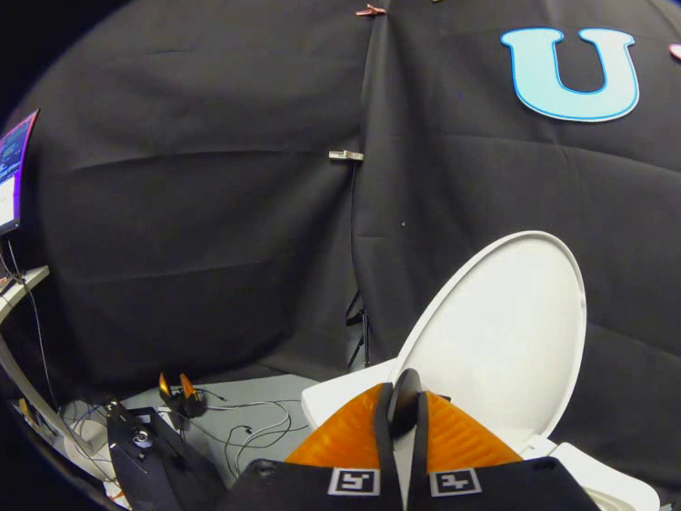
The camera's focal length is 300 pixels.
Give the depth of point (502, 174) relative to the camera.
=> 597 mm.
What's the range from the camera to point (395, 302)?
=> 1044 mm.
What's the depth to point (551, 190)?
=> 494 mm.
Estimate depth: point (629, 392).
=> 328 mm.
